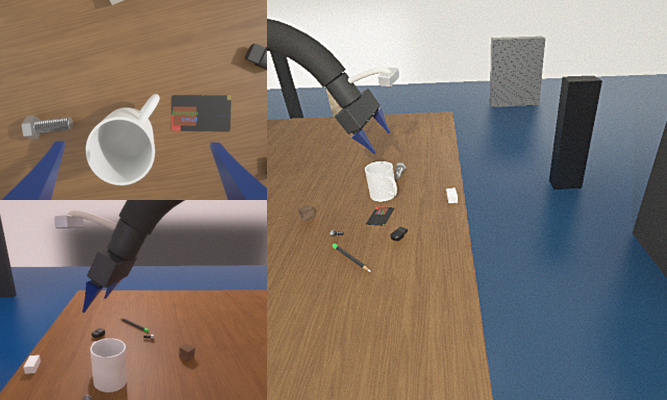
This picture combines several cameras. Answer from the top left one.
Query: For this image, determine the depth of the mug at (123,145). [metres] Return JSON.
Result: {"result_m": 0.347}
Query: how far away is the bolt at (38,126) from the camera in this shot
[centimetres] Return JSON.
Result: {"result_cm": 33.0}
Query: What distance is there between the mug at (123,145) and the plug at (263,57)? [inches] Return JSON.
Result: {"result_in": 9.2}
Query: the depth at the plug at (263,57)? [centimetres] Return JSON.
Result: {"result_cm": 31.1}
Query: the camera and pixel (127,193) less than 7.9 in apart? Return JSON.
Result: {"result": false}
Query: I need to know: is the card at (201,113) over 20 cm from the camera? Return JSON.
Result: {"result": true}
